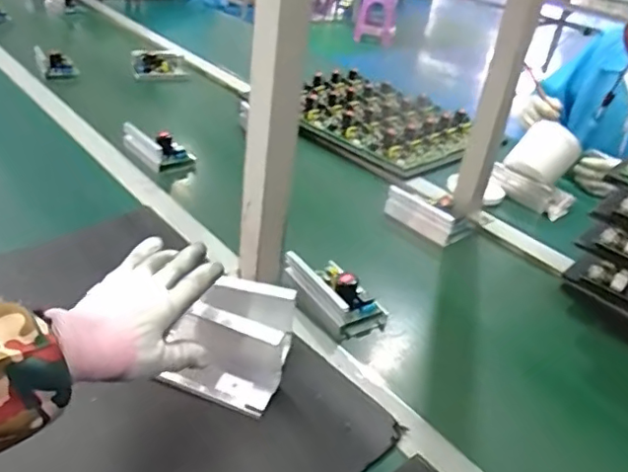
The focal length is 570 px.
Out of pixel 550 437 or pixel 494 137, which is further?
pixel 494 137

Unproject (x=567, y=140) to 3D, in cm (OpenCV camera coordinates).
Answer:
(44.3, -16.6, 100.1)

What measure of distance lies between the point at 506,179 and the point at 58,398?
34.34 inches

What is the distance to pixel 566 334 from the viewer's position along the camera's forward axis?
753mm

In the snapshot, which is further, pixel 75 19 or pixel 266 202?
pixel 75 19

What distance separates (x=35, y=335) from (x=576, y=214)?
90.9 cm

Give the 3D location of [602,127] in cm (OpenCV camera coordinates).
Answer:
(62.0, -23.2, 122.9)

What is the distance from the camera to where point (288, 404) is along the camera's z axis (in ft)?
1.87

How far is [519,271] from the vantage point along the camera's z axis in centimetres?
86.5

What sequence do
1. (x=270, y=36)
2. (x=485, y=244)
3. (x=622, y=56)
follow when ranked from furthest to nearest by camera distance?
(x=622, y=56) > (x=485, y=244) > (x=270, y=36)

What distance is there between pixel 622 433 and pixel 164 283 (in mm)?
539

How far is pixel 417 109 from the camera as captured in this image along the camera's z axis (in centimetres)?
130.8

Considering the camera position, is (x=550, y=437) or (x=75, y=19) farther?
(x=75, y=19)

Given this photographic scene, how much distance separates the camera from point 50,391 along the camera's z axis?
0.37 meters

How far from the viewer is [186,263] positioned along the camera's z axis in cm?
50.1

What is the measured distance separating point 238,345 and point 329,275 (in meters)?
0.20

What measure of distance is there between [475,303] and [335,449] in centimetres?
34.5

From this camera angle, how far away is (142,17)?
7.177 feet

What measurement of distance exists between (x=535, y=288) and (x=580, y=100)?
0.64m

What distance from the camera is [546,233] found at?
0.98m

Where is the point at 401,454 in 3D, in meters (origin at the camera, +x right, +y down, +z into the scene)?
(0.082, 0.205, 0.537)

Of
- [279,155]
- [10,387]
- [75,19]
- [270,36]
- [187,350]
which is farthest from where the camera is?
[75,19]

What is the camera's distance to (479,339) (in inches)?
29.22
